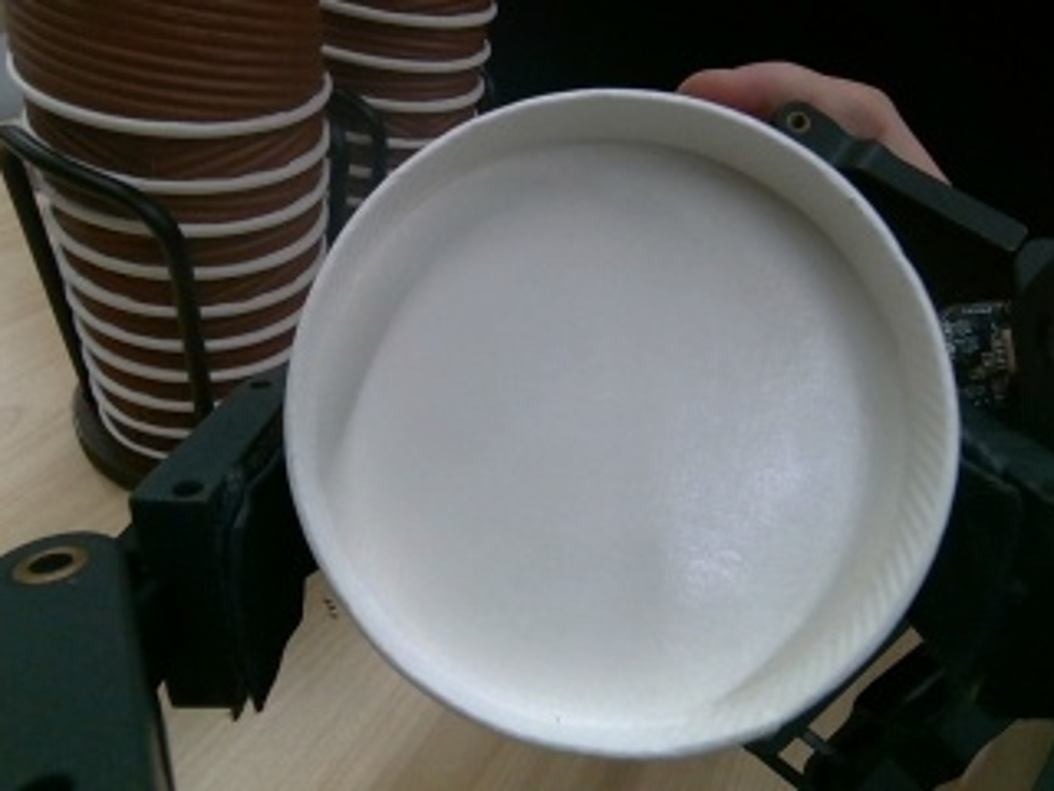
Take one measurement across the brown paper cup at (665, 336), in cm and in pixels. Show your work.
True size ≈ 7.1 cm
Endpoints: (475, 719), (769, 130)
Size in pixels = √((769 - 475)² + (719 - 130)²) = 658 px
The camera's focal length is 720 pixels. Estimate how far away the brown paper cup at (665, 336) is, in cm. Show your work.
Distance from the camera = focal length × true size / size in pixels = 720 × 7.1 / 658 = 7.8 cm
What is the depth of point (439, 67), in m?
0.270
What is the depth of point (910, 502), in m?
0.076
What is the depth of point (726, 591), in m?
0.080
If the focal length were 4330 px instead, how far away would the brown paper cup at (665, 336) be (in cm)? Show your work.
Distance from the camera = focal length × true size / size in pixels = 4330 × 7.1 / 658 = 46.7 cm
